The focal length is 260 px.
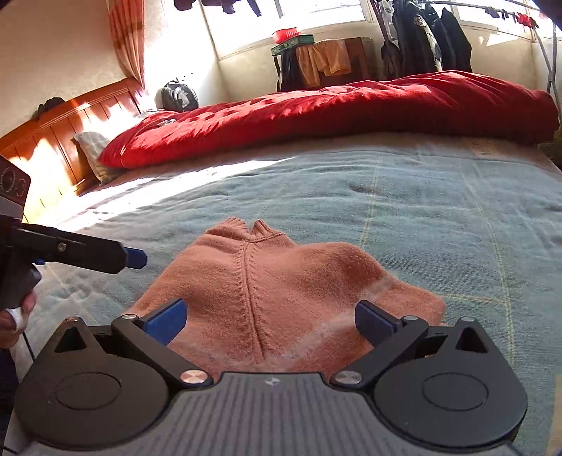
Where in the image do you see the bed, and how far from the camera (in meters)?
(422, 196), 0.322 meters

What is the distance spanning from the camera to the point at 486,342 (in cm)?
6.2

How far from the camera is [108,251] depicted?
126mm

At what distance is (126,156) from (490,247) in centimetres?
128.6

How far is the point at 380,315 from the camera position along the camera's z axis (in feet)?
0.343

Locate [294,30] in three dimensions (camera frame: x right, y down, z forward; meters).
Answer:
(0.153, -1.465, 1.375)

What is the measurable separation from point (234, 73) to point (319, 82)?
4.059 feet

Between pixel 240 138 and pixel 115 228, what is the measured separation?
430 millimetres

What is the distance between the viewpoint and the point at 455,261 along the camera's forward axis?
217 mm

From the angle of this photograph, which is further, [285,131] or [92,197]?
[92,197]

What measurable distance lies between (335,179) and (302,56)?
1551 mm

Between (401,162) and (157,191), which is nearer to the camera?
(401,162)

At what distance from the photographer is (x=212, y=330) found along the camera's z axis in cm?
16.3

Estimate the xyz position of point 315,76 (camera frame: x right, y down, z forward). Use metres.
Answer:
(0.288, -1.112, 1.496)

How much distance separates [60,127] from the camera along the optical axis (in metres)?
1.011

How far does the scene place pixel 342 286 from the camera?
17.4cm

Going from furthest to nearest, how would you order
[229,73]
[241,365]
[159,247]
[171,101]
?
1. [229,73]
2. [171,101]
3. [159,247]
4. [241,365]

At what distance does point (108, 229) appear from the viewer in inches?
20.97
